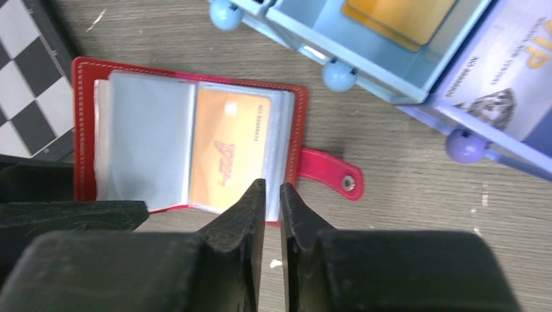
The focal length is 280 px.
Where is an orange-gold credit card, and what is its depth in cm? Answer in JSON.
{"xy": [232, 113], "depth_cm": 19.5}
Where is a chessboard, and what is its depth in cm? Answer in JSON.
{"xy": [37, 48], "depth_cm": 21.5}
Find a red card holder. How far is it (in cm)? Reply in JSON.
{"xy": [313, 165], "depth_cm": 19.9}
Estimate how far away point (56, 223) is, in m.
0.139
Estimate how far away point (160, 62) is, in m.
0.217
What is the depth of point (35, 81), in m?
0.221
